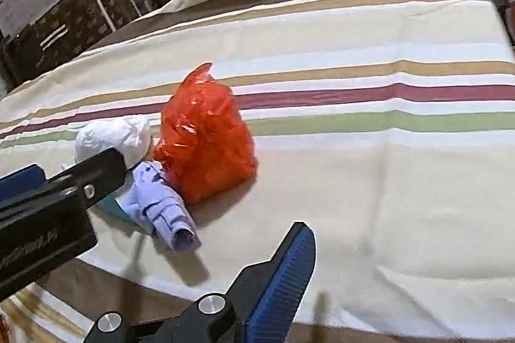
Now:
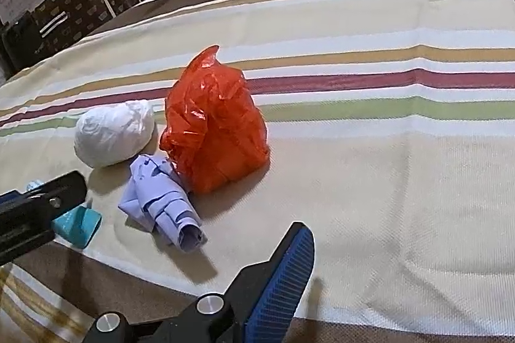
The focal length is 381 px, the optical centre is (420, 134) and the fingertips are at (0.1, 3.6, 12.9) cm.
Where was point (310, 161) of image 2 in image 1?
[295, 172]
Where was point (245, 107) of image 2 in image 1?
[232, 122]
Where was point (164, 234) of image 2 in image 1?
[161, 237]
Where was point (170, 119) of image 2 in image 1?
[163, 132]
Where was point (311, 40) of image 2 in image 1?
[299, 56]
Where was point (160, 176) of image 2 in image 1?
[159, 182]
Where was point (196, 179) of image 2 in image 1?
[186, 189]
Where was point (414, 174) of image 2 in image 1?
[392, 183]
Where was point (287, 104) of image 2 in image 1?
[274, 118]
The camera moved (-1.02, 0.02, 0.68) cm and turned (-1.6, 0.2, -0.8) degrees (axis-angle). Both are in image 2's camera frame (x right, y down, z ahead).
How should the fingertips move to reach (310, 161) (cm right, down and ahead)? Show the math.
Same point in image 1: (295, 172)
Lens distortion: too large to triangulate
Depth by eye ≈ 16.1 cm
Right of the camera ≈ -4.8 cm
Down from the camera ≈ 1.2 cm
From the fingertips = (right, down, depth) - fingertips = (-4.8, 1.2, 16.1) - (0.1, 3.6, 12.9) = (-4.9, -2.4, 3.2) cm
Would the fingertips close on that exact spot? no
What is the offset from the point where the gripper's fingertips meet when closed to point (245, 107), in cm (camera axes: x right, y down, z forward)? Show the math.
Same point in image 1: (232, 122)
Lens distortion: too large to triangulate
Depth by eye ≈ 14.8 cm
Right of the camera ≈ -7.4 cm
Down from the camera ≈ -1.1 cm
From the fingertips = (right, down, depth) - fingertips = (-7.4, -1.1, 14.8) - (0.1, 3.6, 12.9) = (-7.5, -4.7, 1.9) cm
Would the fingertips close on that exact spot? no
